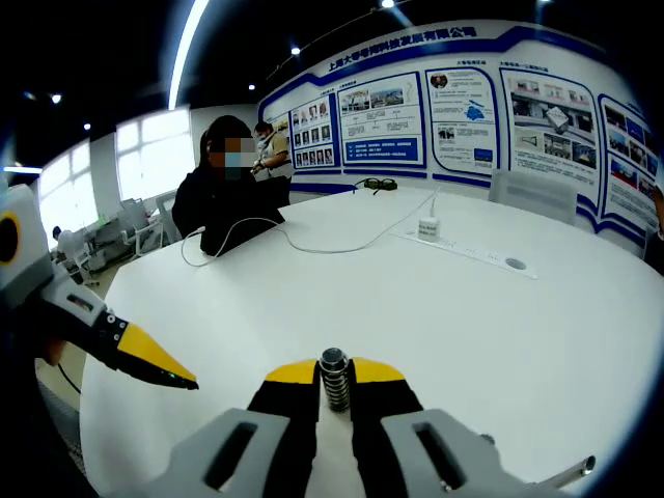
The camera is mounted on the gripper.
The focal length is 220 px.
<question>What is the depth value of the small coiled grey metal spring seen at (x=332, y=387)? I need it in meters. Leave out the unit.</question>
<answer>0.106</answer>
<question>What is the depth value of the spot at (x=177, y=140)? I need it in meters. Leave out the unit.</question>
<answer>2.963</answer>
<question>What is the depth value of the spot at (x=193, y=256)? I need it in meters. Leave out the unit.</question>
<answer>0.397</answer>
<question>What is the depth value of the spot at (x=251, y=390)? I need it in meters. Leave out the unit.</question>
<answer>0.136</answer>
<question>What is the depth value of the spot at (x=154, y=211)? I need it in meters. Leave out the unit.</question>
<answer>3.060</answer>
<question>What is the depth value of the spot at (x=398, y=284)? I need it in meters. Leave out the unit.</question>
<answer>0.258</answer>
